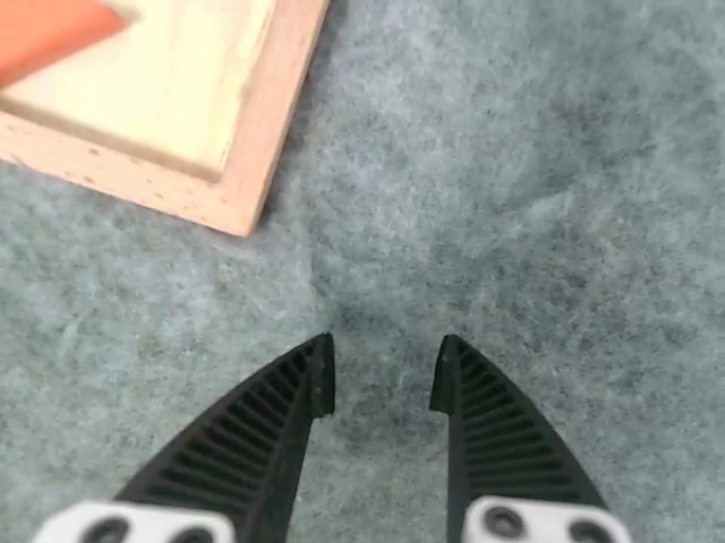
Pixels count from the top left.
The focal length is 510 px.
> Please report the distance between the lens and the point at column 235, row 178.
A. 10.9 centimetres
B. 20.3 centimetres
A.
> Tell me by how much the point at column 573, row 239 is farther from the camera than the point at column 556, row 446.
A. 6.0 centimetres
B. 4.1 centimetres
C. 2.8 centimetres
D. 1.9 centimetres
B.
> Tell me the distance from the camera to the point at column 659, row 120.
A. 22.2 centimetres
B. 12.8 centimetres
B.
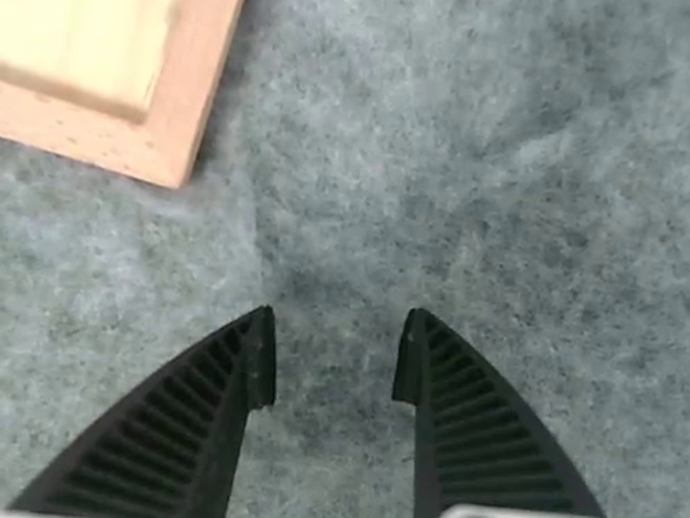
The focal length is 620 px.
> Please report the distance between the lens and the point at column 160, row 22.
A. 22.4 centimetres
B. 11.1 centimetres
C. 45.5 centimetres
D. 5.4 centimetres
B.
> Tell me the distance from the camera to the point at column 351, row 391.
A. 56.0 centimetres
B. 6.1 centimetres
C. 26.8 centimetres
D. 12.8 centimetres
D.
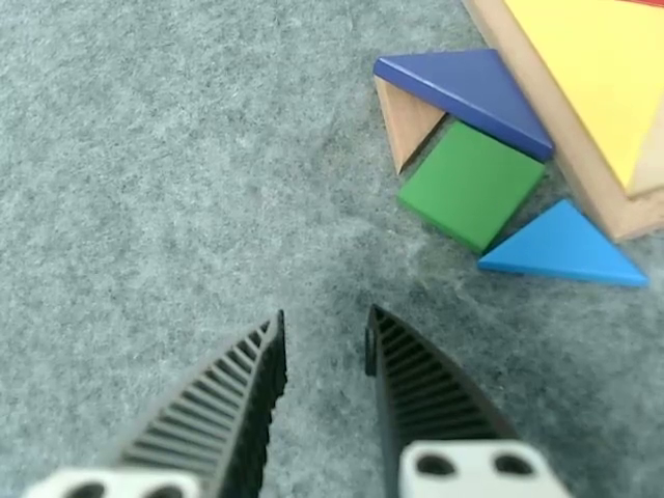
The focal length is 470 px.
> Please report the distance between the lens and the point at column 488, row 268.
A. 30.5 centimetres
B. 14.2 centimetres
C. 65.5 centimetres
B.
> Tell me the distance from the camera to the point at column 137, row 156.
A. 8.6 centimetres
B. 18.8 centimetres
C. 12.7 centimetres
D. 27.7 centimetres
B.
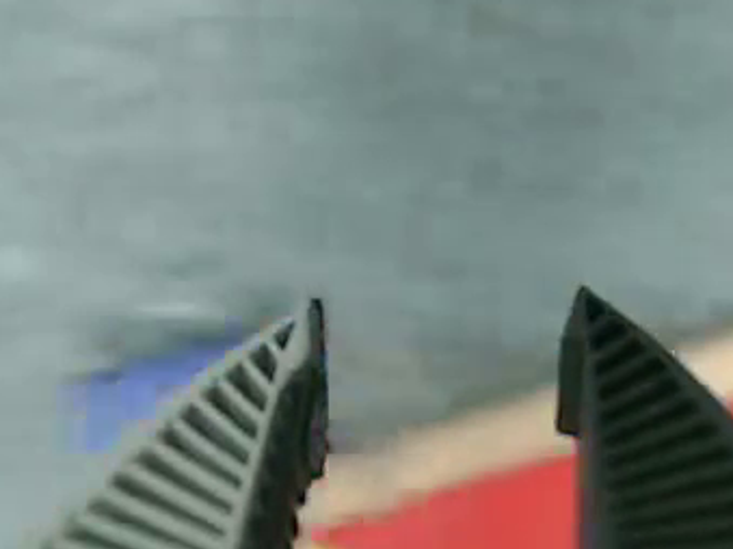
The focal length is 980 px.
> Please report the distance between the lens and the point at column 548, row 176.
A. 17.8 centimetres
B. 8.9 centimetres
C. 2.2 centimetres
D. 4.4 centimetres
A.
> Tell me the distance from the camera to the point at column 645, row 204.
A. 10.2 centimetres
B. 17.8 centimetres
B.
